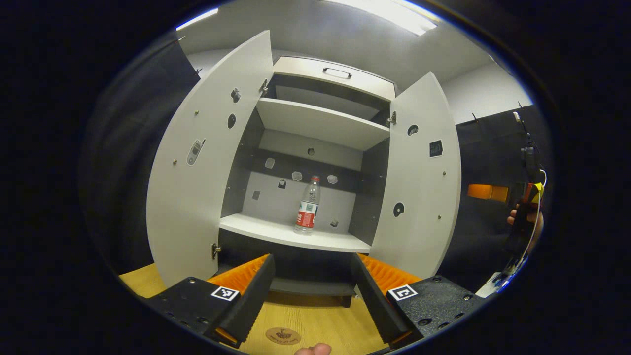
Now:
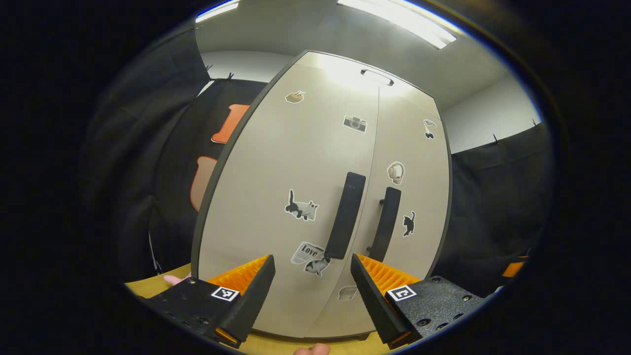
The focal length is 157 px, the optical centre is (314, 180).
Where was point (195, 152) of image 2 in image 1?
hidden
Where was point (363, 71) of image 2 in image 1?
[324, 69]
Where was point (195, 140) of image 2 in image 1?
hidden
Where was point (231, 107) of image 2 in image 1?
hidden
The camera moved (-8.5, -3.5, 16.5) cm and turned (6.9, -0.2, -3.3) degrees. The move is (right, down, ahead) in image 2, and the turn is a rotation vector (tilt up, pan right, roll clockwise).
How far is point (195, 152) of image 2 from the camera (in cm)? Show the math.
Same point in image 1: hidden, so can't triangulate
Estimated depth ≈ 71.4 cm
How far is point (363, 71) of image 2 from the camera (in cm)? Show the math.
Same point in image 1: (324, 69)
Lens distortion: too large to triangulate
Estimated depth ≈ 39.8 cm
